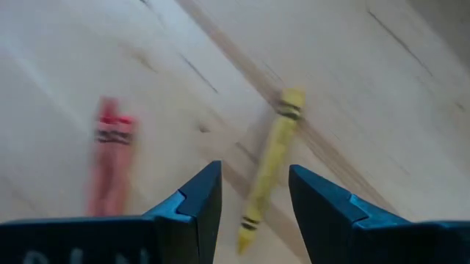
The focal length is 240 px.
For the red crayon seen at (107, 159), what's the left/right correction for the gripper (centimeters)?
left by 8.6 cm
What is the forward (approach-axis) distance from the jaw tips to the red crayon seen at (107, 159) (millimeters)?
25 mm
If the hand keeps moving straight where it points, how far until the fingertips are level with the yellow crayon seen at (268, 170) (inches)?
0.5 in
